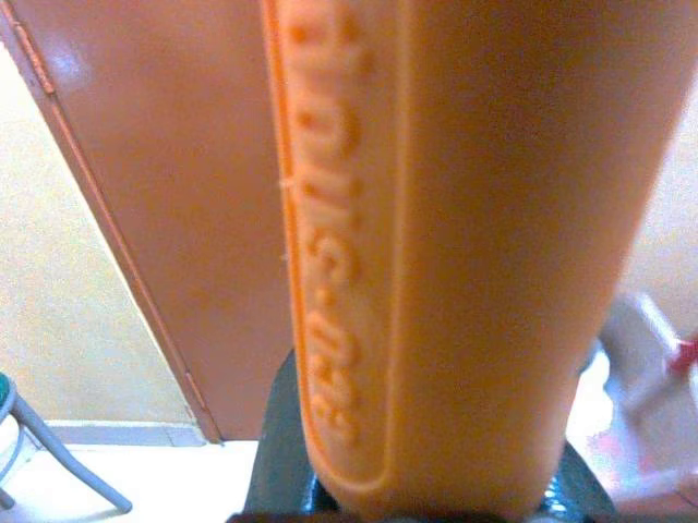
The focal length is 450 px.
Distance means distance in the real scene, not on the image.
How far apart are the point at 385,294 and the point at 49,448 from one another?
3.344 ft

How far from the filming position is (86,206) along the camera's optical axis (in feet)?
2.548

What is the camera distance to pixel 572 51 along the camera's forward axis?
0.037 meters

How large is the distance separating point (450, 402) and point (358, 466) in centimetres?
1.9

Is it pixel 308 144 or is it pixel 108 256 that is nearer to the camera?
pixel 308 144

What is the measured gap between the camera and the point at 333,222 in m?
0.051

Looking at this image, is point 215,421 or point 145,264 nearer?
point 145,264

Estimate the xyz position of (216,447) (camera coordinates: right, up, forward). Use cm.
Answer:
(-31.6, -42.3, 100.8)

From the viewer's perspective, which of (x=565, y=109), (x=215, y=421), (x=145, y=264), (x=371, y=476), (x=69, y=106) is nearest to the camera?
(x=565, y=109)

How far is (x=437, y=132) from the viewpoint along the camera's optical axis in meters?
0.041

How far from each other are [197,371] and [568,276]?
968 mm

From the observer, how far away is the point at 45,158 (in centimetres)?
73.6

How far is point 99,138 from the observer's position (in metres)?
0.707

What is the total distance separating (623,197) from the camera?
0.044m

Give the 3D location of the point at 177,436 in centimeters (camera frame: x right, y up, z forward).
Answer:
(-40.8, -40.0, 101.2)

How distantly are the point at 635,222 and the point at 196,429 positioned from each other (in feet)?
3.585

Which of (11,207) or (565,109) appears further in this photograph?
(11,207)

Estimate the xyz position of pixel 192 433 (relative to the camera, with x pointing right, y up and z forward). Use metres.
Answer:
(-0.369, -0.388, 1.001)

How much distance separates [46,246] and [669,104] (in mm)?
995

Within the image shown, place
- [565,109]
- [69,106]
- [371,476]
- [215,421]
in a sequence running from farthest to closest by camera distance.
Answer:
[215,421], [69,106], [371,476], [565,109]

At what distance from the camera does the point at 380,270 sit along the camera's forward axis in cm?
4.9

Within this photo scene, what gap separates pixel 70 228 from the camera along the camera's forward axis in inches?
31.54
